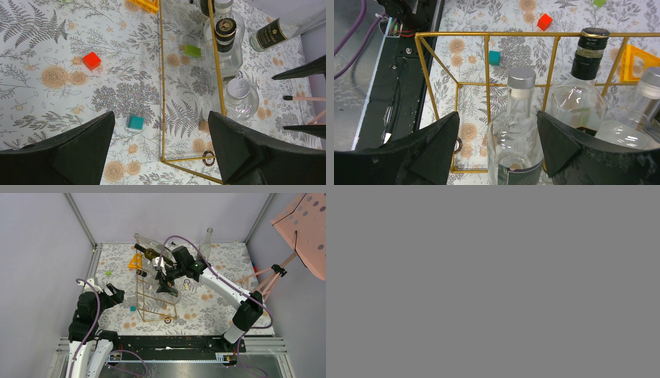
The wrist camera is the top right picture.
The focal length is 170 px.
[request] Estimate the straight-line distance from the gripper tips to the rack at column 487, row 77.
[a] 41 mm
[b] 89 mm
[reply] [b] 89 mm
